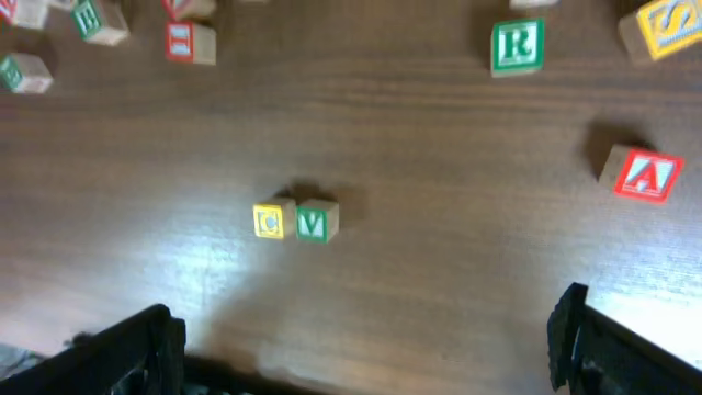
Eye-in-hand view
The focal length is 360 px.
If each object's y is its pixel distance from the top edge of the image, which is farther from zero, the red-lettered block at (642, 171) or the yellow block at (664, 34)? The red-lettered block.
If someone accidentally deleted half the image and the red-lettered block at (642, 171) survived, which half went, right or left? Left.
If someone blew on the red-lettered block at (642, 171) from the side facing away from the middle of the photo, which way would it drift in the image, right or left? Left.
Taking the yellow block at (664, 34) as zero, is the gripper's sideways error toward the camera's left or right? Left.
